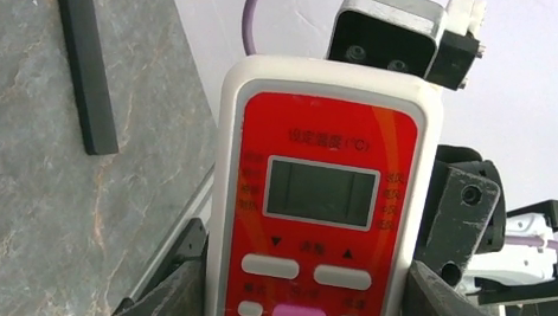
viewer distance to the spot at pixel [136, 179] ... 55 cm.
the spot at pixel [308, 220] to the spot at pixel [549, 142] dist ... 73 cm.
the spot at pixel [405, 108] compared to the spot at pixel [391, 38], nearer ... The spot at pixel [405, 108].
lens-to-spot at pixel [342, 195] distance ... 12 cm.
